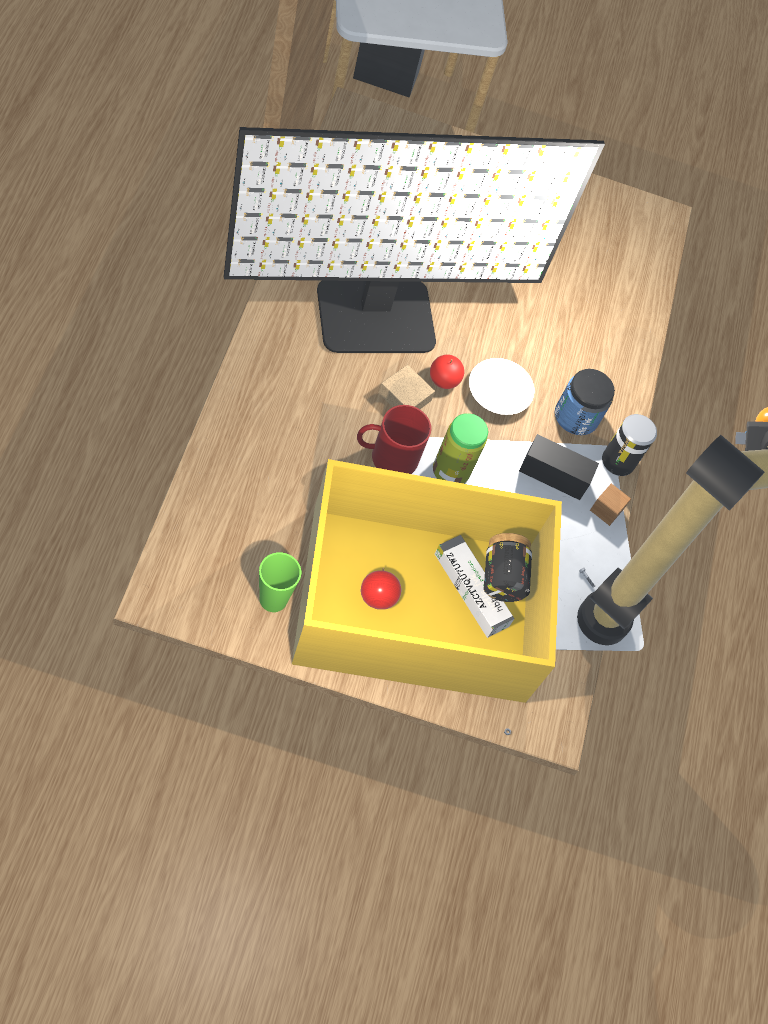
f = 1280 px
| line length the spot at (21, 95) to the jar at pixel (584, 402) | 2.02 m |
| the spot at (63, 33) depth from viewpoint | 3.63 m |
| depth to the spot at (271, 91) | 2.84 m |
